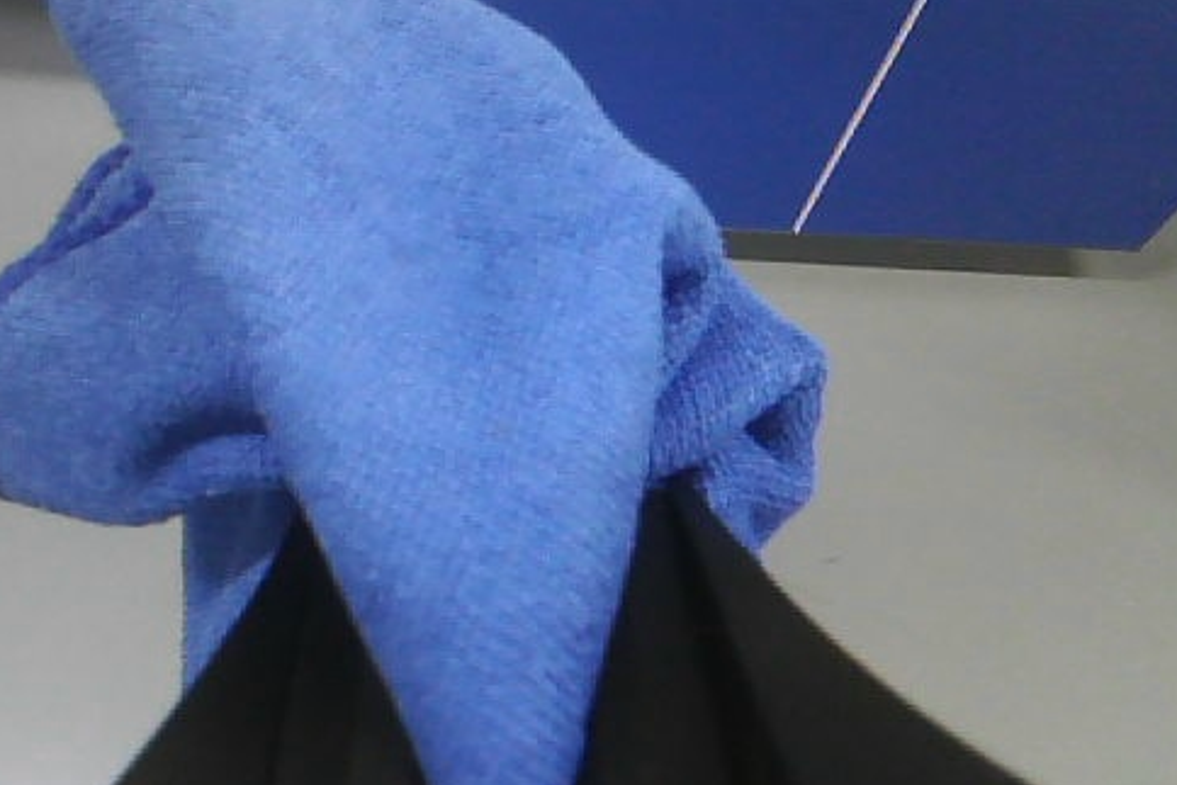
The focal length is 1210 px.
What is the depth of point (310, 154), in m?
0.112
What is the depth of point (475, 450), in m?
0.095
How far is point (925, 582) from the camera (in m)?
1.206
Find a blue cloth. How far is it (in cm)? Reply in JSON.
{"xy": [378, 287], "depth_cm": 10.4}
